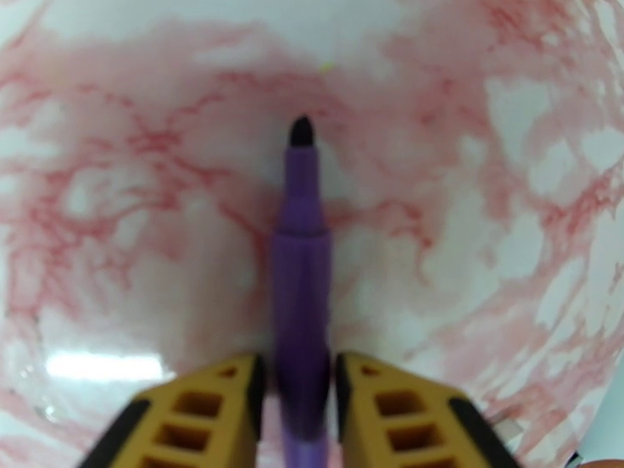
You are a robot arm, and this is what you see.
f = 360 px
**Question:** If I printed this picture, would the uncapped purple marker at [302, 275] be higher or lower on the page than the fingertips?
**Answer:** higher

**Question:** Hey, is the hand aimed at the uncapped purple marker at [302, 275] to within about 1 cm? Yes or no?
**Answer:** no

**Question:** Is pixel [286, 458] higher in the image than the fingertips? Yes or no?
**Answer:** no

